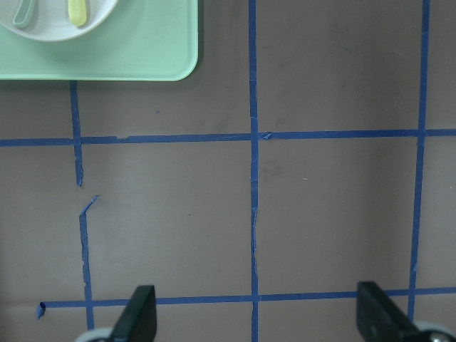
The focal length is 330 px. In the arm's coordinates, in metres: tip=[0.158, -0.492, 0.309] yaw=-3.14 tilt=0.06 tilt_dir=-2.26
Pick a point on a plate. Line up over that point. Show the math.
Plate: pixel (50, 24)
Spot straight below the gripper: (232, 199)
Error right in the picture ≈ -0.235 m
Error up in the picture ≈ 0.239 m
Picture right, in the arm's axes = (cos(yaw), sin(yaw)) = (cos(-3.14), sin(-3.14)) = (-1.000, -0.002)
Picture up, in the arm's axes = (-sin(yaw), cos(yaw)) = (0.002, -1.000)
Move = error right * picture right + error up * picture up = -0.235 * (-1.000, -0.002) + 0.239 * (0.002, -1.000) = (0.235, -0.239) m
Goal = tip + move = (0.158, -0.492) + (0.235, -0.239) = (0.393, -0.731) m
Distance to move = sqrt(0.235^2 + (-0.239)^2) = 0.335 m
Already lined up (within 0.02 m)? 0.335 >= 0.02, so no
